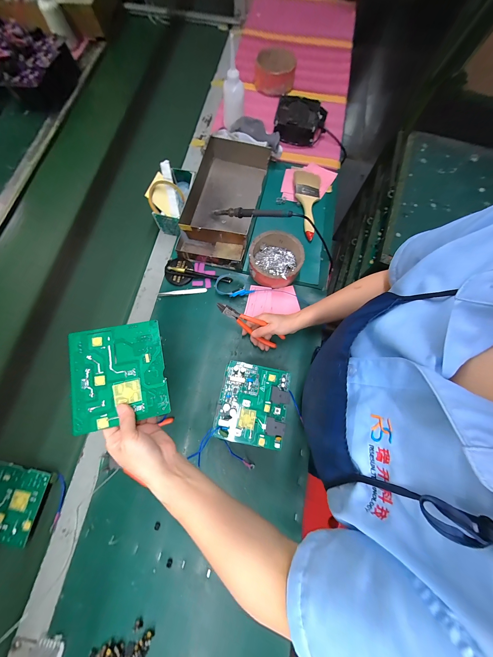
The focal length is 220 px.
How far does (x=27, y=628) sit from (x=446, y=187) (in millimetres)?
1391

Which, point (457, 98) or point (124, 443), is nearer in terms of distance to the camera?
point (124, 443)

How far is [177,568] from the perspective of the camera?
38.7 centimetres

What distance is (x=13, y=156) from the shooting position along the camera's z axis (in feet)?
2.082

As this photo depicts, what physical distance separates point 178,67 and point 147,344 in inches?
47.02

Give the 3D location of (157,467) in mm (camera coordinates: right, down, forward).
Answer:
(-100, 157, 250)

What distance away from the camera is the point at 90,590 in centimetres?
37.2

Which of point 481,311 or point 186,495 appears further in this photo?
point 186,495

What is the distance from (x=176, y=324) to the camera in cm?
50.4

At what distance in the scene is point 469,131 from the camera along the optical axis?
76.7 centimetres

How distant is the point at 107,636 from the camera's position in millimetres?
358

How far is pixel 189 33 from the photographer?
80.7cm

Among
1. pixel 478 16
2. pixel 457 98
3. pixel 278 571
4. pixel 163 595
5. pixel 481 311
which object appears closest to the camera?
pixel 481 311

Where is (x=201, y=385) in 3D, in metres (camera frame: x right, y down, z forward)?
(-0.095, 0.122, 0.469)

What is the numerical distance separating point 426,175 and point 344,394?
891mm

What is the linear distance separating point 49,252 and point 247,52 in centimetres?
96.8

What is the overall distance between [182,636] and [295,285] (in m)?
0.669

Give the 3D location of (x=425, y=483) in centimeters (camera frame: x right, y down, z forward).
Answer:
(13.0, 11.3, 16.1)

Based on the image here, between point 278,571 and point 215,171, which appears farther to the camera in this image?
point 215,171

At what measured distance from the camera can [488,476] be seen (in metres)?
0.113

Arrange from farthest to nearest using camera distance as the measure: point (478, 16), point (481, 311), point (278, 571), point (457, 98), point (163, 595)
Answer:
point (457, 98), point (478, 16), point (163, 595), point (278, 571), point (481, 311)

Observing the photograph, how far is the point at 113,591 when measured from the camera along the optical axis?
1.230 feet

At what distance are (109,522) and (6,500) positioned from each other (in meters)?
0.185
